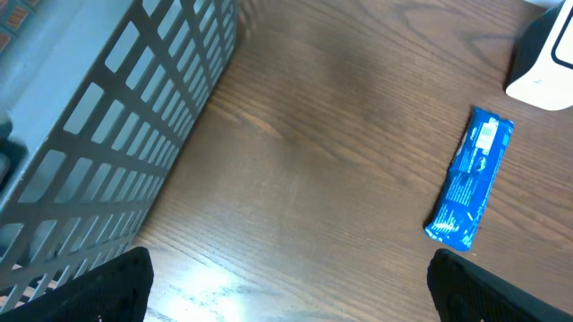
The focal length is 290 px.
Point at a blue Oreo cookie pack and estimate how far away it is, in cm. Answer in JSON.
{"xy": [472, 173], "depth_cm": 37.1}
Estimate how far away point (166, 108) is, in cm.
23.2
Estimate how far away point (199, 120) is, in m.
0.380
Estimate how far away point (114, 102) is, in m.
0.160
